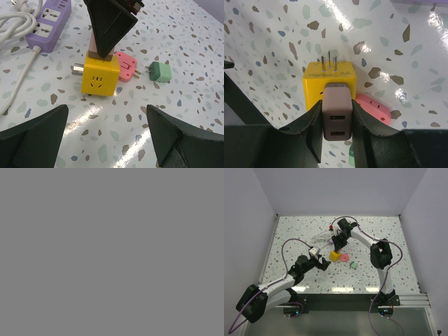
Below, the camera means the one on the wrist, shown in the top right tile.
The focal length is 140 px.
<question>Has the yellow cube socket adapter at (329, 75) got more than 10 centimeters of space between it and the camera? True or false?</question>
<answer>true</answer>
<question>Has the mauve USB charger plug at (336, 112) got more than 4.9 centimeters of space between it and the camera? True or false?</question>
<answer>true</answer>
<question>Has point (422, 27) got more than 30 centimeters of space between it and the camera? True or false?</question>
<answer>false</answer>
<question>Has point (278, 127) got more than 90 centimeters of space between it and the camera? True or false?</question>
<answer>false</answer>
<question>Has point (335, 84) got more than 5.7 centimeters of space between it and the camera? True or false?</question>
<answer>true</answer>
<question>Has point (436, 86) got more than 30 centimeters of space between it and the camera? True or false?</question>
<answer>false</answer>
